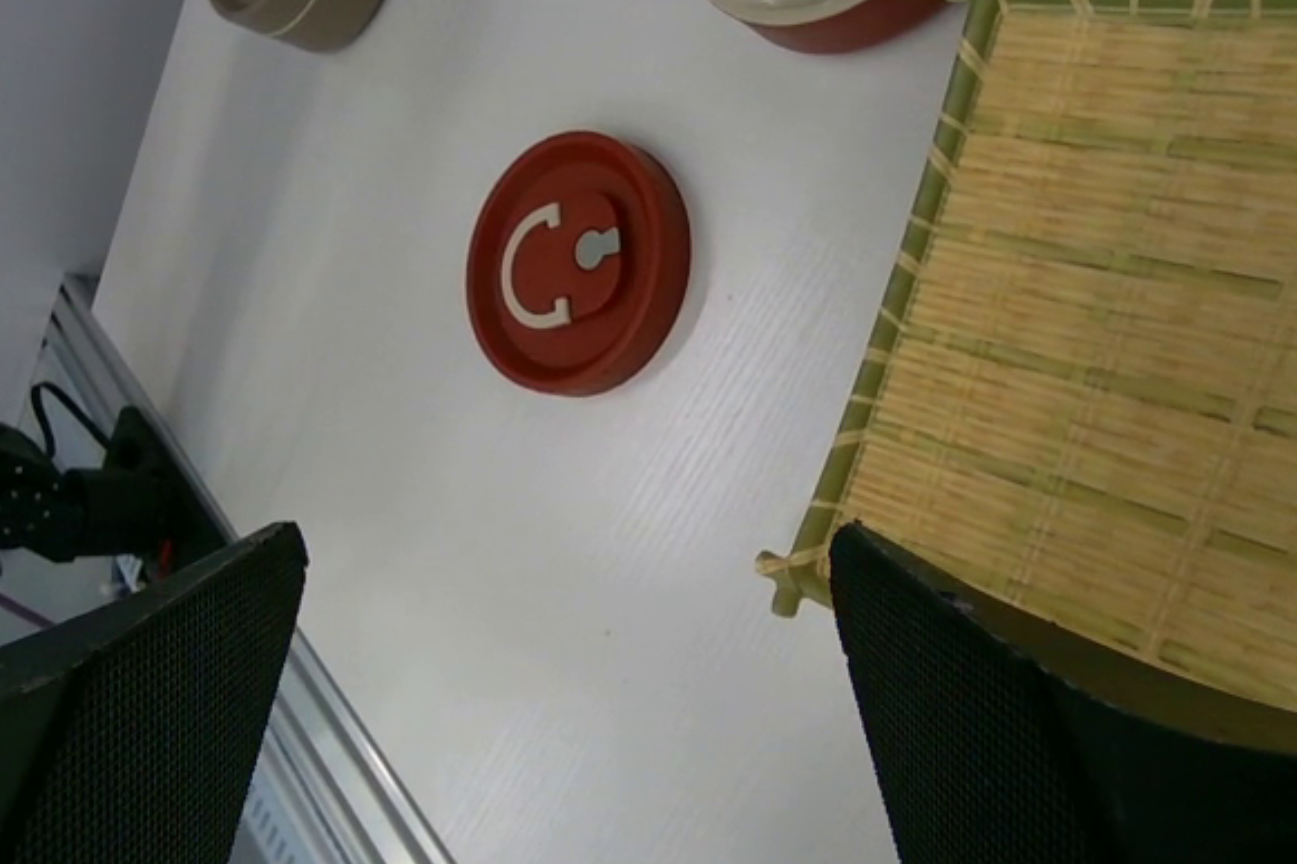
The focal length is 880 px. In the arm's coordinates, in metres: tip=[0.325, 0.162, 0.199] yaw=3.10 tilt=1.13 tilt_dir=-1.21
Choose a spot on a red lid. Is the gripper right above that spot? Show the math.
Red lid: pixel (579, 255)
Going straight down, the gripper lands at: (917, 529)
Offset right in the picture ≈ -0.135 m
Offset up in the picture ≈ 0.115 m
Picture right, in the arm's axes = (cos(yaw), sin(yaw)) = (cos(3.10), sin(3.10)) = (-0.999, 0.042)
Picture up, in the arm's axes = (-sin(yaw), cos(yaw)) = (-0.042, -0.999)
Move = offset right × picture right + offset up × picture up = -0.135 × (-0.999, 0.042) + 0.115 × (-0.042, -0.999) = (0.130, -0.121) m
Target = tip + move = (0.325, 0.162) + (0.130, -0.121) = (0.455, 0.041) m
Distance to move = √(0.130² + (-0.121)²) = 0.178 m
Lined up (within 0.02 m)? 0.178 ≥ 0.02, so no
